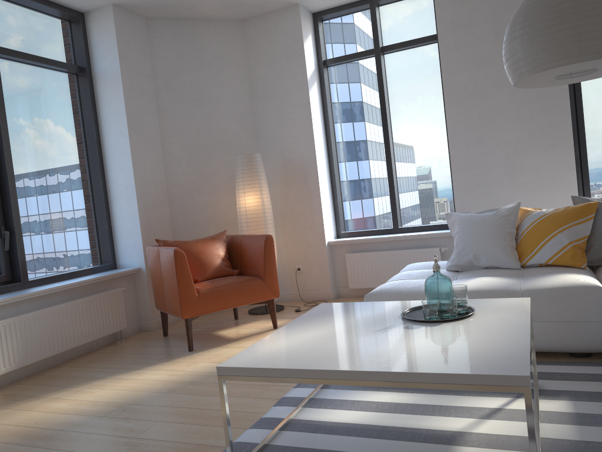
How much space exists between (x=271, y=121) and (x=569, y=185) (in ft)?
9.44

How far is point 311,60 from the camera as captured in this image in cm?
539

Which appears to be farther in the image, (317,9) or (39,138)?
(317,9)

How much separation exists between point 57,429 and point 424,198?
3881 mm

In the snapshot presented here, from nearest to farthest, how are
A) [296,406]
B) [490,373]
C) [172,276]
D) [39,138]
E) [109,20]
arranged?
[490,373], [296,406], [172,276], [39,138], [109,20]

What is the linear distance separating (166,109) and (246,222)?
1.40 m

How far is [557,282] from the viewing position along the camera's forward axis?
288 centimetres

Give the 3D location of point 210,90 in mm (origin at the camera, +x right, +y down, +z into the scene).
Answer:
(-926, -1384, 5349)

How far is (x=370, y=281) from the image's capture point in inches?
205

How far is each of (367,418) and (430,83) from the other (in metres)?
3.78

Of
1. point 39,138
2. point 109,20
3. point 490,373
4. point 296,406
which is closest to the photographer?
point 490,373

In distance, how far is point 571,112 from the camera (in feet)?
15.2

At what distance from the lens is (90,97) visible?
15.8 ft

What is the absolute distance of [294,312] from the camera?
4932 millimetres

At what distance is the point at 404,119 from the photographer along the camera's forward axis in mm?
5342

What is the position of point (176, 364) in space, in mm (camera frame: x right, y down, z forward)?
(-873, 968, 3662)

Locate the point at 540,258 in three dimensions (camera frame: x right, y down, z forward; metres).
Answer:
(1.54, 0.21, 3.36)

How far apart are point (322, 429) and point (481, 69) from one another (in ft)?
11.6

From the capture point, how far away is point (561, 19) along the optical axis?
6.97 ft

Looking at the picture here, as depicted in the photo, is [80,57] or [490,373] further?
[80,57]

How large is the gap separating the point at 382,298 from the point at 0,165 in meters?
3.07

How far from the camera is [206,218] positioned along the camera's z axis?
5.33 m

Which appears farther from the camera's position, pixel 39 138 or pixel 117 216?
pixel 117 216
